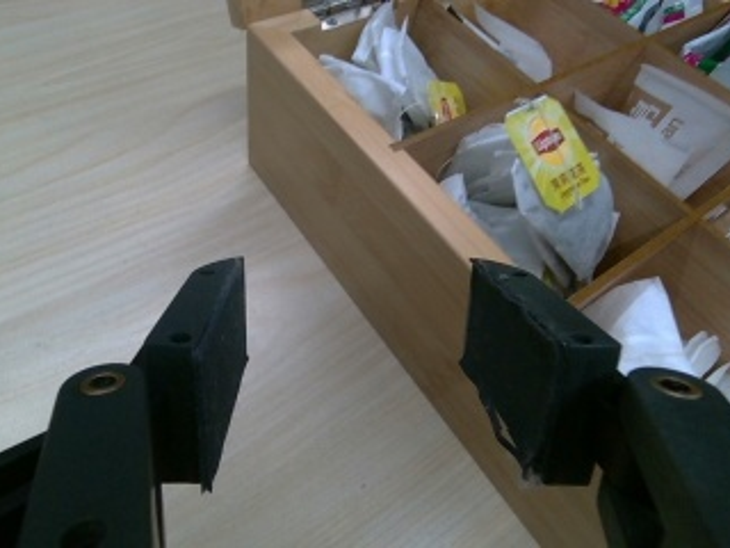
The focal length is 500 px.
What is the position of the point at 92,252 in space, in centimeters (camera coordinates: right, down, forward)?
(-11.9, -0.9, 20.5)

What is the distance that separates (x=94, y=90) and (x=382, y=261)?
197 millimetres

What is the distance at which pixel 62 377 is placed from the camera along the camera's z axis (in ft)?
0.576

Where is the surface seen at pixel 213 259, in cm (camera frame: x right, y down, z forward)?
(-6.7, -0.7, 21.4)

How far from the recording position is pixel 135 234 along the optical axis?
0.214 m

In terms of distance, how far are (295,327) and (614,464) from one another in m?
0.145

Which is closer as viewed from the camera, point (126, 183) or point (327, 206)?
point (327, 206)

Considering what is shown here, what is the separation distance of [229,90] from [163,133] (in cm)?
4.9

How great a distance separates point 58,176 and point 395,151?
0.168 metres

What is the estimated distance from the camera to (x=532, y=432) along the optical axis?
82 mm

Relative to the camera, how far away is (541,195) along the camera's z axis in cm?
14.7

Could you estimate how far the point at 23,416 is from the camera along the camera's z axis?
0.166 metres

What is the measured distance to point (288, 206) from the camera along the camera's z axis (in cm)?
22.9

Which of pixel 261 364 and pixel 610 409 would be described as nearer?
pixel 610 409

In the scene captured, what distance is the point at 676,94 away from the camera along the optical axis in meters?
0.213

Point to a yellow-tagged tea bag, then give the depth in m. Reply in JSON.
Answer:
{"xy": [550, 156], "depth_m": 0.152}

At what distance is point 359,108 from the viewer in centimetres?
16.9

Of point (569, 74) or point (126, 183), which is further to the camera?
point (126, 183)
